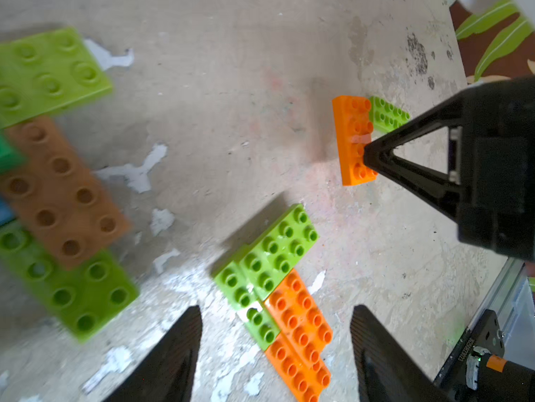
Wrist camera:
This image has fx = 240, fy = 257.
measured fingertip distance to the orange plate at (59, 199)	0.113 meters.
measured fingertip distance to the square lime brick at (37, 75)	0.151 meters.
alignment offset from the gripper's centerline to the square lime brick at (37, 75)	0.113 meters left / 0.080 meters up.
